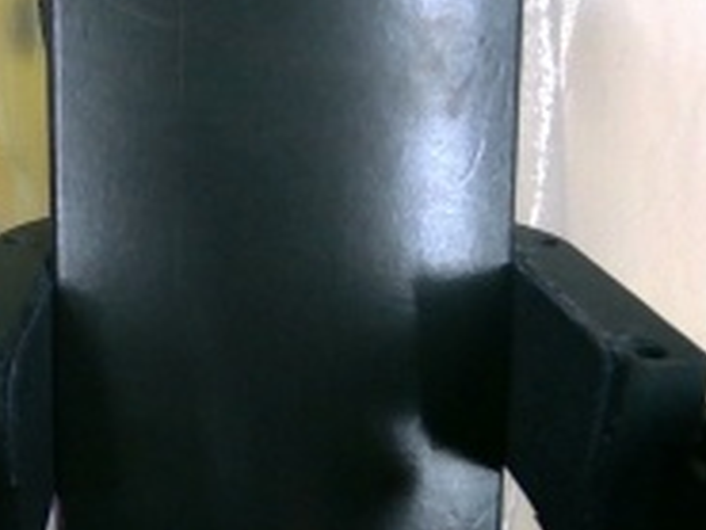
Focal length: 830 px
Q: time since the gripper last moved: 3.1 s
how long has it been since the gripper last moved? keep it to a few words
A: 3.1 s
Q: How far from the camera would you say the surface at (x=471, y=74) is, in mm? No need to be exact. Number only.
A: 92
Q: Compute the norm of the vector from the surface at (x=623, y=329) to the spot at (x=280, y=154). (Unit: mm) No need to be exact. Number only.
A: 37
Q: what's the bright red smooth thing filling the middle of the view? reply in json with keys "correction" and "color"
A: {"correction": "the smooth thing in the middle isn't red", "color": "black"}
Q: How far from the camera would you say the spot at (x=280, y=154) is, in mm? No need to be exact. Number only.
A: 88
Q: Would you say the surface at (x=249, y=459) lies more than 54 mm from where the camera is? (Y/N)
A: Y
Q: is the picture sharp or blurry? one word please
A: blurry
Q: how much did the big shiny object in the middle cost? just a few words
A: can't tell from a photo
